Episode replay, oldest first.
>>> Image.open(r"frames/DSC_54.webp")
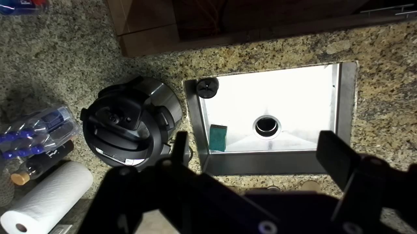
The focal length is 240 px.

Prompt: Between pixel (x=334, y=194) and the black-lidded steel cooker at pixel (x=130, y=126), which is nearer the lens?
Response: The black-lidded steel cooker at pixel (x=130, y=126)

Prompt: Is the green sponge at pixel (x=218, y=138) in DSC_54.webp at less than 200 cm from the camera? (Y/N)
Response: Y

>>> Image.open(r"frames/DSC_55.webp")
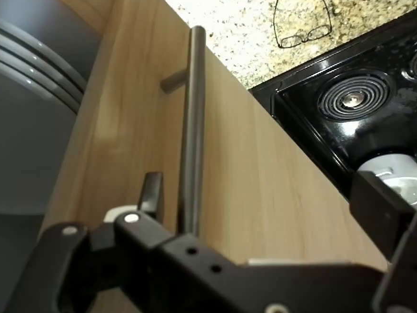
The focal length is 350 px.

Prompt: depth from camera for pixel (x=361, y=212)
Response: Approx. 15.5 cm

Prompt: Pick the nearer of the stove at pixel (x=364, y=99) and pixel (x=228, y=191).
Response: Pixel (x=228, y=191)

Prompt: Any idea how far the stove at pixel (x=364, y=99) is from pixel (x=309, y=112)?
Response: Approx. 16.8 cm

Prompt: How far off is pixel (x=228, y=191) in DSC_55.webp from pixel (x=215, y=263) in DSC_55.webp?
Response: Approx. 17.3 cm

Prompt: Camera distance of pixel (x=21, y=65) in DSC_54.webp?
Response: Approx. 88.5 cm

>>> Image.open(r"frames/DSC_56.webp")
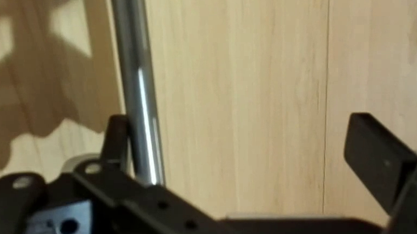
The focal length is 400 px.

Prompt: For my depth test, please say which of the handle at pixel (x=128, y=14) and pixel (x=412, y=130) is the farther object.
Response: Pixel (x=412, y=130)

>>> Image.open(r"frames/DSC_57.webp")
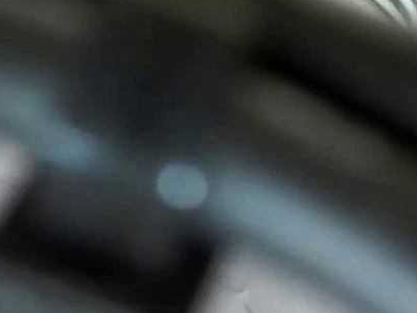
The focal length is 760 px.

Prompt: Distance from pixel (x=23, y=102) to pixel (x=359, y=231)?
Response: Approx. 3.2 cm

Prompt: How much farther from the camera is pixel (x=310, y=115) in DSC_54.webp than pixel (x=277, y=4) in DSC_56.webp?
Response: 53.0 cm

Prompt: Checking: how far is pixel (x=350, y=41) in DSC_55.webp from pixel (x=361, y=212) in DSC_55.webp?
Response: Approx. 97.8 cm

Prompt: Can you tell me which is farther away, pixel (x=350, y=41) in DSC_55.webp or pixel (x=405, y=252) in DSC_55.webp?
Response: Pixel (x=350, y=41) in DSC_55.webp

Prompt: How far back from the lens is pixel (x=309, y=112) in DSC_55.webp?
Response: Approx. 117.6 cm

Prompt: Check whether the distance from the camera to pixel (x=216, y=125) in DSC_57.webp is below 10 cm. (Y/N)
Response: Y

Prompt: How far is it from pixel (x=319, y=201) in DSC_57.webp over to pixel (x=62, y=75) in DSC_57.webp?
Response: Approx. 2.5 cm

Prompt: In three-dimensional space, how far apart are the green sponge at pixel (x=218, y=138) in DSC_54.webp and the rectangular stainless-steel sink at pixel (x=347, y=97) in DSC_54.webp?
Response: Approx. 50.3 cm

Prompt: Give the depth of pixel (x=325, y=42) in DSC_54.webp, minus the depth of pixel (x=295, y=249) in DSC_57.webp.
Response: 60.6 cm

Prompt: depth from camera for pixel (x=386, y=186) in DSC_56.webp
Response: Approx. 14.1 cm

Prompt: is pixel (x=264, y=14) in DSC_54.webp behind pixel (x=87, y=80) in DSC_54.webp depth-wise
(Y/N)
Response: N

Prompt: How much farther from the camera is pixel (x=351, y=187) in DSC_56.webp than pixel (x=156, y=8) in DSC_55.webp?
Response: 30.0 cm

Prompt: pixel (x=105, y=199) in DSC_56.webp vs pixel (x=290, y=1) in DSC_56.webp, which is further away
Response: Pixel (x=290, y=1) in DSC_56.webp

